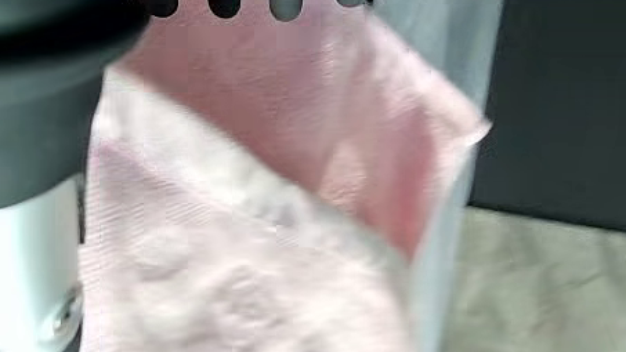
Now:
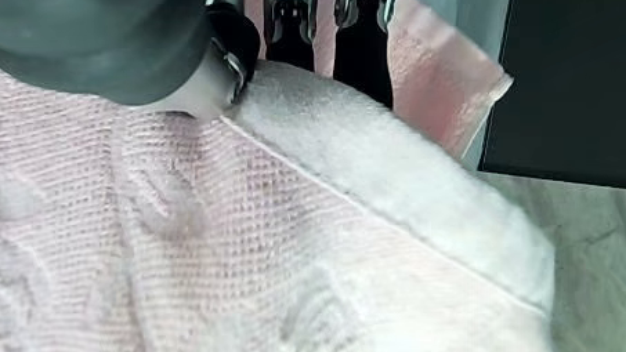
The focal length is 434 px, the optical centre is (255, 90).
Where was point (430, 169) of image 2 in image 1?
moved
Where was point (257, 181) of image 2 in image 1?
moved
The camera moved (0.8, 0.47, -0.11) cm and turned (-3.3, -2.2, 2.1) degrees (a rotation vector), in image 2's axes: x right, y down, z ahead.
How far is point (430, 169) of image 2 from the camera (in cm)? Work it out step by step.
Match in image 1: it moved, so can't triangulate
Estimated depth ≈ 9.9 cm
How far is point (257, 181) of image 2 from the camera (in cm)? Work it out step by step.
Match in image 1: it moved, so can't triangulate
Estimated depth ≈ 10.1 cm
